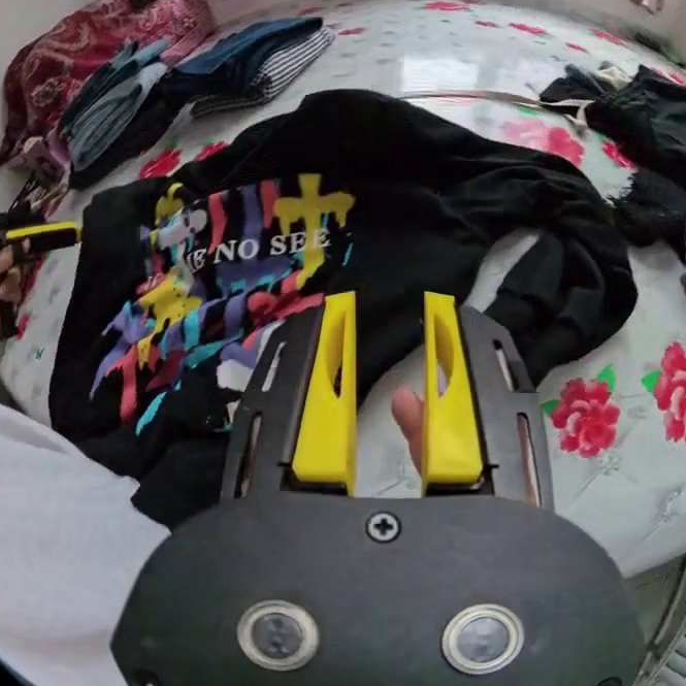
Prompt: Between the spot at pixel x=610, y=294 and the spot at pixel x=619, y=206, which is at greater depth?
Response: the spot at pixel x=619, y=206

Prompt: Between the spot at pixel x=601, y=159 and the spot at pixel x=554, y=356, which is at greater depth?
Response: the spot at pixel x=601, y=159

Prompt: Between the spot at pixel x=384, y=158 and the spot at pixel x=172, y=74, which is at greater depth?
Response: the spot at pixel x=172, y=74

Prompt: How far back from the lens is the spot at pixel x=445, y=236?
Response: roughly 12.7 inches

Prompt: Report the point-to-point distance between the spot at pixel x=554, y=356 and the spot at pixel x=610, y=294.
Response: roughly 4.9 inches

Prompt: Based on this photo, what's the distance between the spot at pixel x=445, y=236 and the spot at pixel x=172, y=74?
Response: roughly 34.3 inches

Prompt: Give an estimate of the distance between the spot at pixel x=601, y=159 and the spot at pixel x=384, y=158.
Response: roughly 18.0 inches

